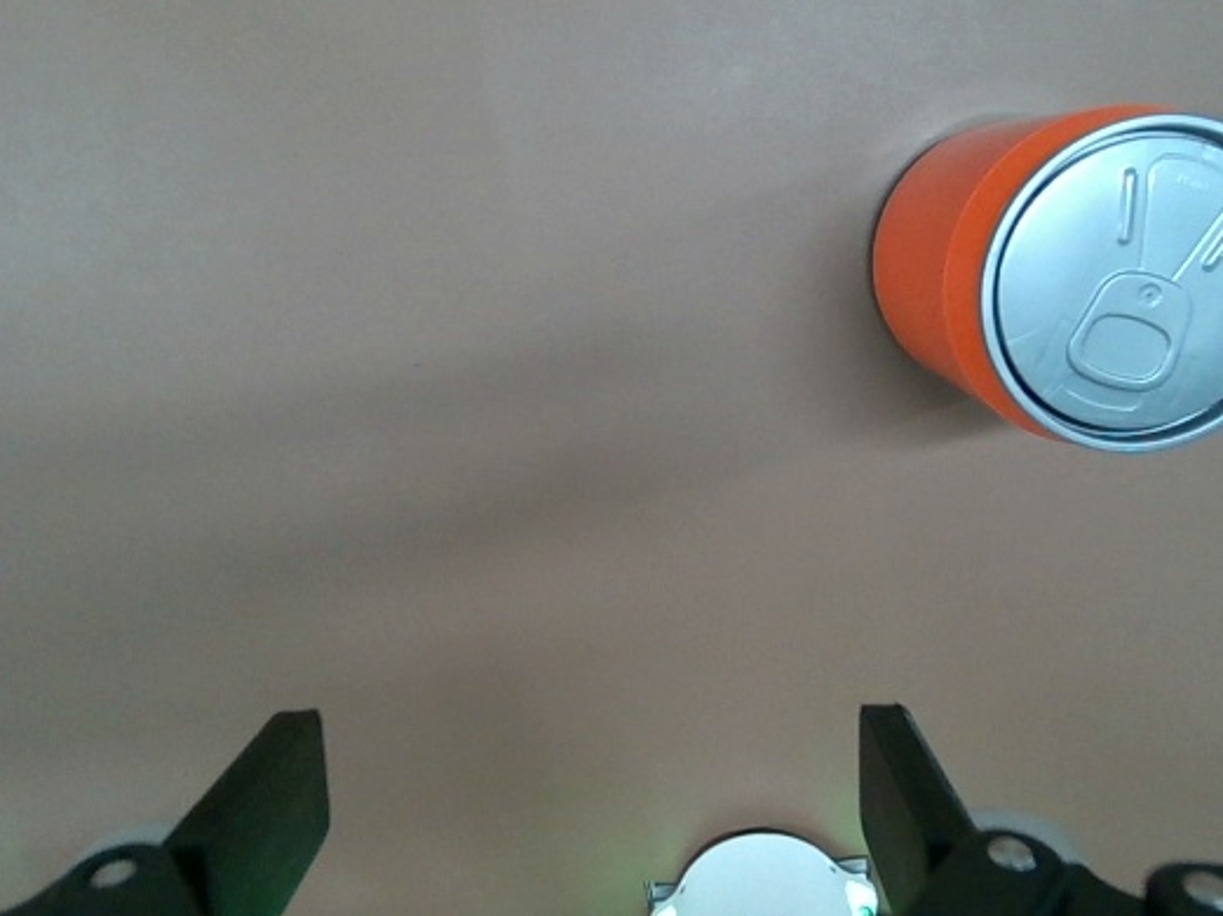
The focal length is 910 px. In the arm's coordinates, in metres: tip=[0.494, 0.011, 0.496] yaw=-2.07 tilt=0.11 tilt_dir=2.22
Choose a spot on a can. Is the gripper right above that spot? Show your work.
Can: at (1106, 280)
Spot straight below the gripper: (661, 325)
Offset right in the picture ≈ 0.220 m
Offset up in the picture ≈ 0.049 m
Picture right, in the arm's axes = (cos(yaw), sin(yaw)) = (cos(-2.07), sin(-2.07)) = (-0.479, -0.878)
Picture up, in the arm's axes = (-sin(yaw), cos(yaw)) = (0.878, -0.479)
Move = offset right × picture right + offset up × picture up = 0.220 × (-0.479, -0.878) + 0.049 × (0.878, -0.479) = (-0.062, -0.217) m
Goal = tip + move = (0.494, 0.011) + (-0.062, -0.217) = (0.432, -0.206) m
Distance to move = √((-0.062)² + (-0.217)²) = 0.226 m
Lined up (within 0.02 m)? 0.226 ≥ 0.02, so no
